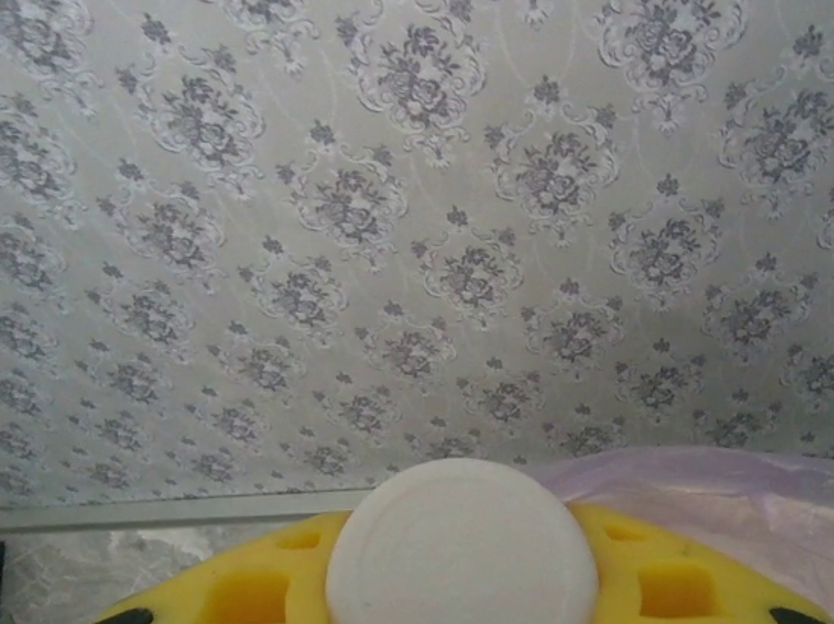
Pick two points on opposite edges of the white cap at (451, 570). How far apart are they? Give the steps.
Physical span ~ 3.2 cm
Edge pixels: (328, 570), (594, 570)
Apparent span = 594 - 328 = 266 px
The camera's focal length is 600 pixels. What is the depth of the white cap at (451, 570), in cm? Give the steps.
Depth = focal length * physical span / apparent span = 600 * 3.2 / 266 = 7.2 cm
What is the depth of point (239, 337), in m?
0.425
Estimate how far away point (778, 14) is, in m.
0.254
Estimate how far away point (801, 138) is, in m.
0.294
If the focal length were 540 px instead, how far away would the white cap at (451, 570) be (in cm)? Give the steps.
Depth = focal length * physical span / apparent span = 540 * 3.2 / 266 = 6.5 cm
